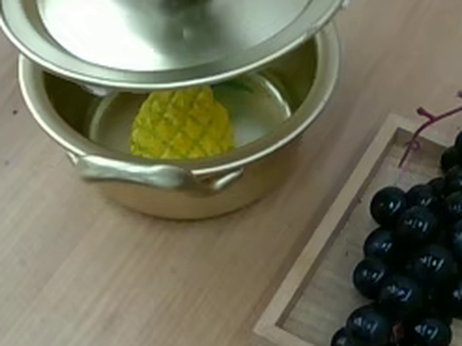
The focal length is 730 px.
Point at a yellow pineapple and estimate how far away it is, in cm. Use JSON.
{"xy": [180, 122], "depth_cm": 37.9}
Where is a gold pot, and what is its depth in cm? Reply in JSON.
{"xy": [275, 100], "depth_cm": 43.1}
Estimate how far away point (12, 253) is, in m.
0.40
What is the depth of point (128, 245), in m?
0.40
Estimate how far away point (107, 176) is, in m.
0.32
